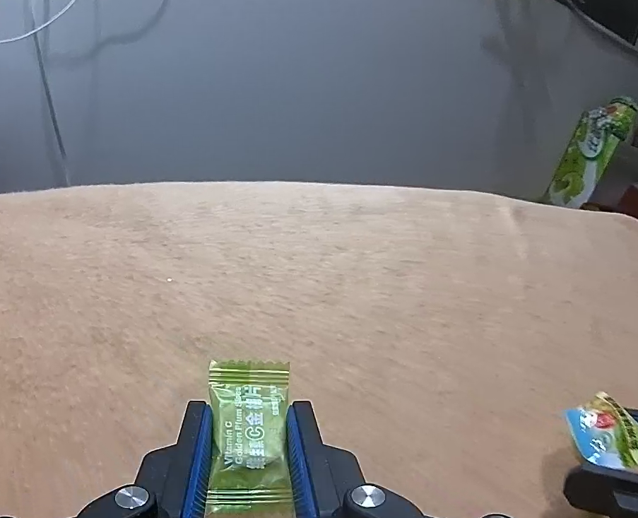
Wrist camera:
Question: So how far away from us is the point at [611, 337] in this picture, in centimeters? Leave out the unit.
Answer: 23.2

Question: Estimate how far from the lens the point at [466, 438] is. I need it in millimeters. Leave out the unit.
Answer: 162

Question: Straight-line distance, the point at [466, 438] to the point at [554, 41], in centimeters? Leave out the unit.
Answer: 77.3

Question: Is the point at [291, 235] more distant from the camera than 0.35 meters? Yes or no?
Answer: no

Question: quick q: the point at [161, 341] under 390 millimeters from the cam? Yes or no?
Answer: yes

